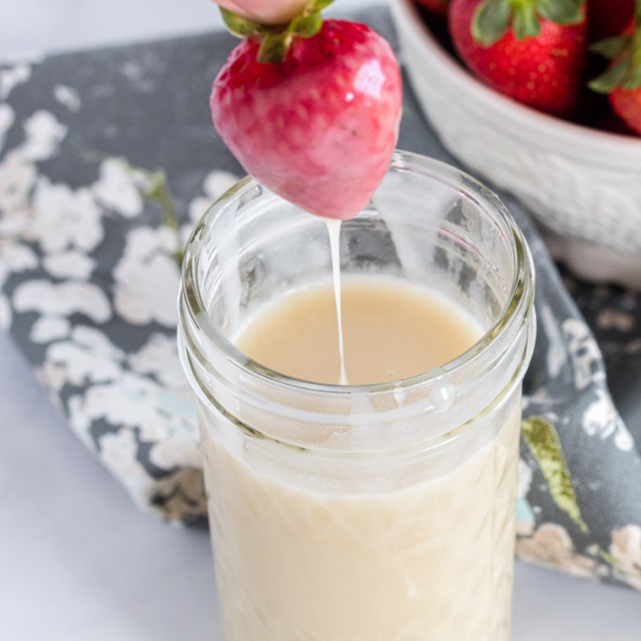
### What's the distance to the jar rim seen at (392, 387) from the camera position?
34.6 cm.

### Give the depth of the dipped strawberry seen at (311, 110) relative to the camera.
31.9 cm.

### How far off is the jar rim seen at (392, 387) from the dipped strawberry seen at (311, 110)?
5.7 cm.

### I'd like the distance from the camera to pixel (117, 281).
52.0 cm.

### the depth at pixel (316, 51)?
32.0 cm.

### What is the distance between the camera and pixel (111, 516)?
47.6 cm.

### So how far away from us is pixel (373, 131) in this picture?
32.7 cm.

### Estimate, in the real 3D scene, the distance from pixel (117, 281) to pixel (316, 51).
21.6 cm.

